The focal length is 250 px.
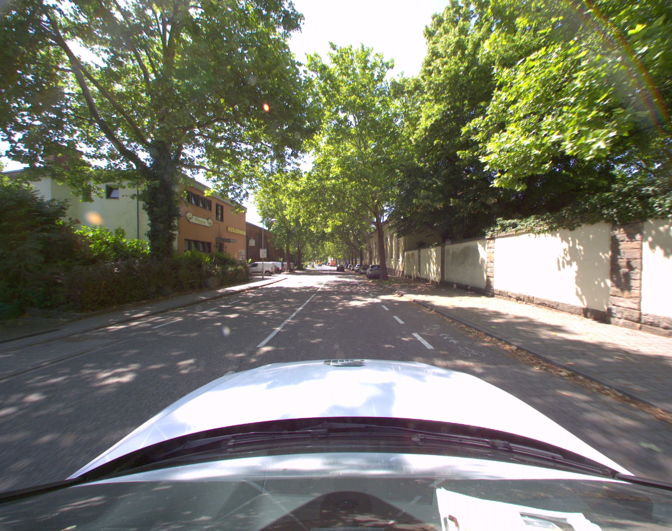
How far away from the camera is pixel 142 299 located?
31.4 feet

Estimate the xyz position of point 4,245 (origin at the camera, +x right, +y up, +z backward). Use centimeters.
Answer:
(-1054, 58, -787)

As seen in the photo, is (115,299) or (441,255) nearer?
(115,299)

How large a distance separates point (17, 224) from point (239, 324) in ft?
27.5

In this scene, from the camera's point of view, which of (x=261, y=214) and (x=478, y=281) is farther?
(x=261, y=214)

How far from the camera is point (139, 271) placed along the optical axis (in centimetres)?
934

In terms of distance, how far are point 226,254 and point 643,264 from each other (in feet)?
68.3

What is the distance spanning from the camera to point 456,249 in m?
14.5

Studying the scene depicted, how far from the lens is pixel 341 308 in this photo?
8.73 meters

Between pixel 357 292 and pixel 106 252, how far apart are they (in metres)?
12.1

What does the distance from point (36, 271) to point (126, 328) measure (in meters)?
4.41

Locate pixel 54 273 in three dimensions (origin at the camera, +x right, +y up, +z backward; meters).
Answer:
(-8.98, -0.30, -7.89)

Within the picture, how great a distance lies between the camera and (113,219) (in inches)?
651

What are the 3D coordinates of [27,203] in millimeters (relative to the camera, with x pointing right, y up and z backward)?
(-10449, 1993, -8379)

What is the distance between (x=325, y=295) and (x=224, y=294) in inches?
199

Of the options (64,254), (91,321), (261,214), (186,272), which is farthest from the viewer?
(261,214)

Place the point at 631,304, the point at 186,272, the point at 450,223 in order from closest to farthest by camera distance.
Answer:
the point at 631,304 → the point at 186,272 → the point at 450,223

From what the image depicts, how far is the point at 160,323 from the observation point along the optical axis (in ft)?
21.7

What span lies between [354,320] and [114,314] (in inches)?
289

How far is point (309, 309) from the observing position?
8607mm

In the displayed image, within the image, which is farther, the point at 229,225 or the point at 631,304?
the point at 229,225

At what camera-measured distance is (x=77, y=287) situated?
24.1 feet

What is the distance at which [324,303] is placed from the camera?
393 inches
